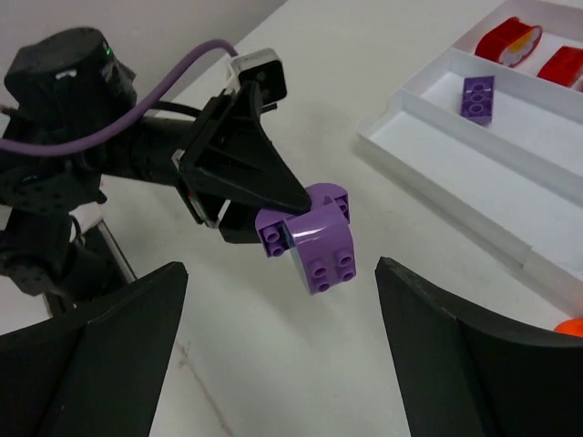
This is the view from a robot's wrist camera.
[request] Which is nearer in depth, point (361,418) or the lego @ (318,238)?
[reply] The lego @ (318,238), it seems.
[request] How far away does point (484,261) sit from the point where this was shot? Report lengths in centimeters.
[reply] It's about 32.3 cm away.
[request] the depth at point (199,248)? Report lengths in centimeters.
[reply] About 45.2 cm from the camera.
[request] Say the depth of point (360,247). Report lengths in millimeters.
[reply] Its depth is about 374 mm.
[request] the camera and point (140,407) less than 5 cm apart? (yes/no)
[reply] No.
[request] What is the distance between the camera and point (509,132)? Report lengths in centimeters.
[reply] Close to 37.5 cm.
